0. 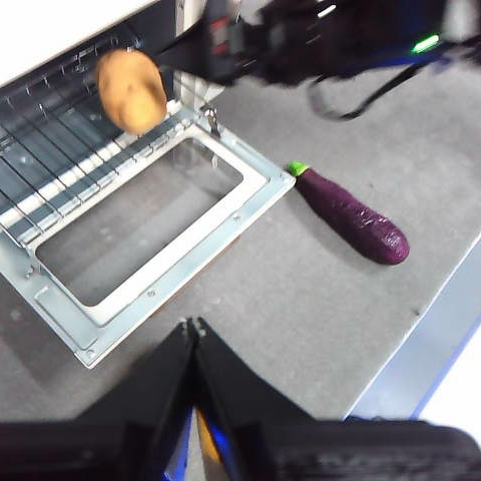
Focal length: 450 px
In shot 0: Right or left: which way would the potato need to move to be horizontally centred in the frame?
right
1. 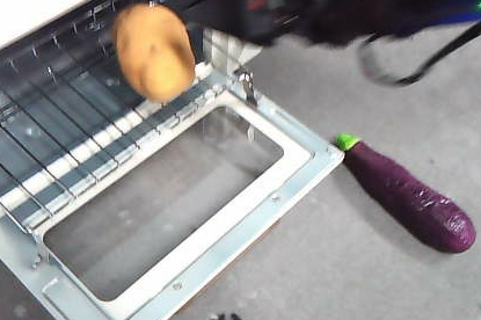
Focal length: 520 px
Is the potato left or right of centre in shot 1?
left
